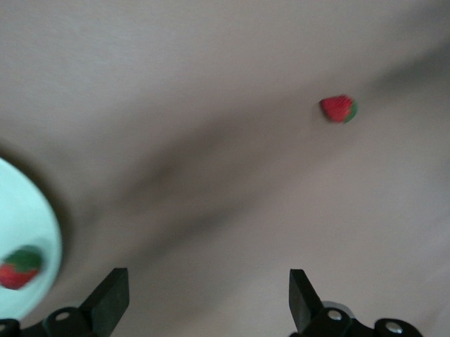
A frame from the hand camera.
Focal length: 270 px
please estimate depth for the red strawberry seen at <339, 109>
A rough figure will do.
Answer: Close to 0.30 meters.
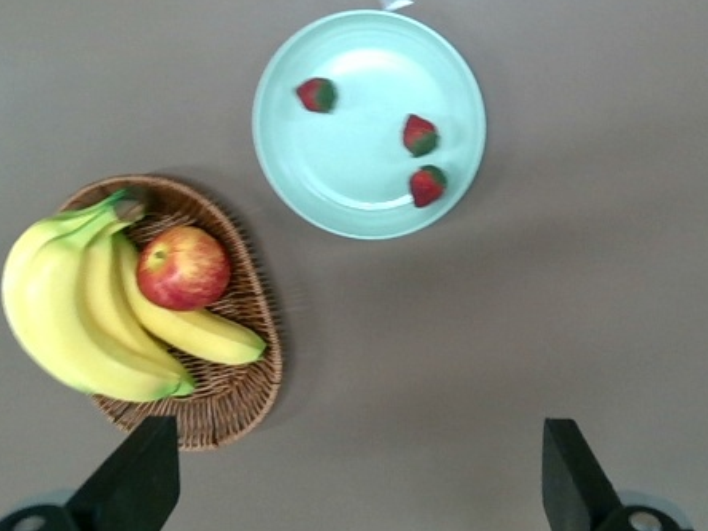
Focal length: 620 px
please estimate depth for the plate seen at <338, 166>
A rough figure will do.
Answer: Close to 0.56 meters.
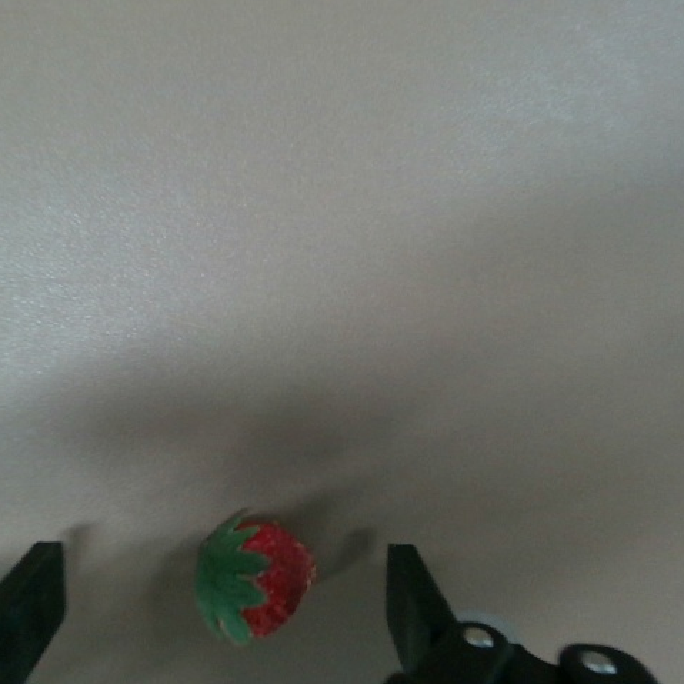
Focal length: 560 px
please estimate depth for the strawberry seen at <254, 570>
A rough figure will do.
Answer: Close to 0.15 meters.
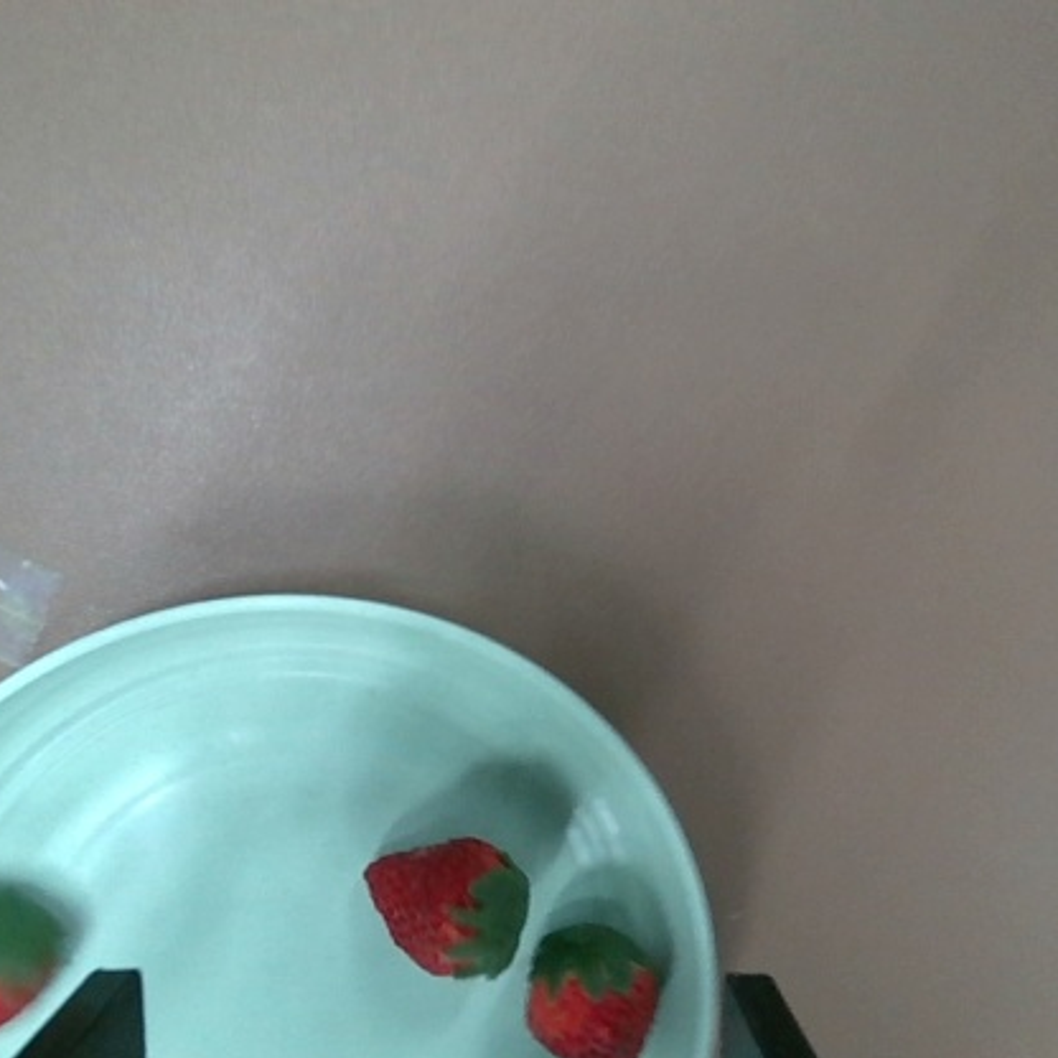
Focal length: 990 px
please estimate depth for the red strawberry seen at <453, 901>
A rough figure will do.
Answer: Close to 0.22 meters.
